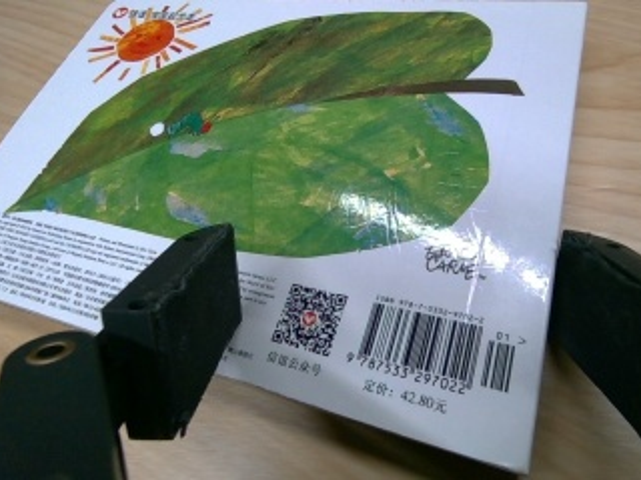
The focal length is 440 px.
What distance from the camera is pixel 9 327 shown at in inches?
5.33

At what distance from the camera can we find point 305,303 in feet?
0.313

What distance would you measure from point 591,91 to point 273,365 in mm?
121

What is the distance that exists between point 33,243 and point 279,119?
0.258 feet

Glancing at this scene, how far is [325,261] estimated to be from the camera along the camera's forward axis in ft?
0.323

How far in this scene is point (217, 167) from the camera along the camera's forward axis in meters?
0.125

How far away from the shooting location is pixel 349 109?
122 mm

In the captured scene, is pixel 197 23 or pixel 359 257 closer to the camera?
pixel 359 257

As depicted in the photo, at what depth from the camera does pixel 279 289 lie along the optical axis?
9.9 cm

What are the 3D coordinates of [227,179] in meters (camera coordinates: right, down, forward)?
(-0.025, -0.017, 0.120)

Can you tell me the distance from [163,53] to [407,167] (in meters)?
0.117

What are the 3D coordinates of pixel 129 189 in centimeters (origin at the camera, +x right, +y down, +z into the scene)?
(-5.5, -1.5, 13.1)

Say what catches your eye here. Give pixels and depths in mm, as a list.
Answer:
- book (317, 151): 116 mm

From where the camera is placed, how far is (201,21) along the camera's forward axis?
0.174 meters

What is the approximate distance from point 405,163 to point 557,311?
0.156ft

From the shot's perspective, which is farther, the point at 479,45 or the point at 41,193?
the point at 41,193

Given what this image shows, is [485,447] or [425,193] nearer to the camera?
[485,447]

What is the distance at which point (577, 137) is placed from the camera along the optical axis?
0.119 m
